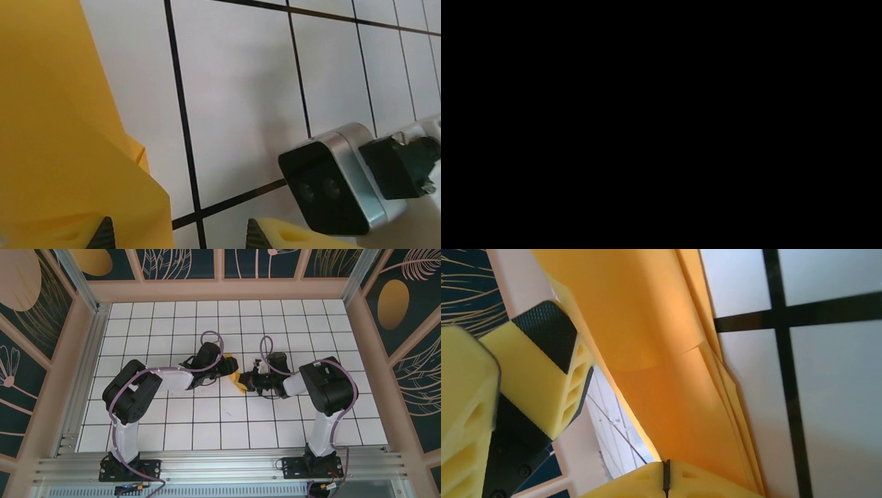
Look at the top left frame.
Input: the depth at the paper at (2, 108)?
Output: 10.6 centimeters
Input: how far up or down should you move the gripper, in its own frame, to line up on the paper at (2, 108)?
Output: 2.3 centimeters up
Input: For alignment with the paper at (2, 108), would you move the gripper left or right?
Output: left
